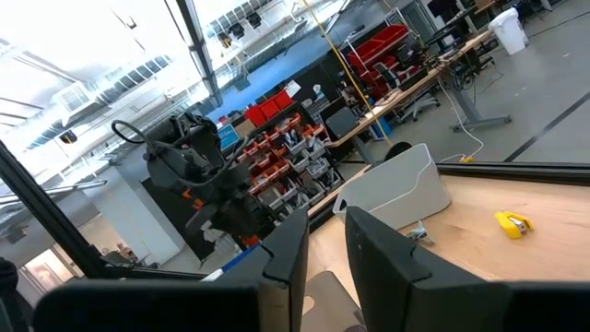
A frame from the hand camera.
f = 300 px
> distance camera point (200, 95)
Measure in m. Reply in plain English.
Point (200, 95) sits about 4.53 metres away.
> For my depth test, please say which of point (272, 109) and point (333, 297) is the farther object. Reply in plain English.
It's point (272, 109).
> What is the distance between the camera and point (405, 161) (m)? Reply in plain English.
That's 0.59 metres.
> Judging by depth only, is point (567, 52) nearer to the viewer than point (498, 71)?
Yes
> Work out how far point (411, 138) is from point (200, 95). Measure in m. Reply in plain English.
About 3.14 metres apart.
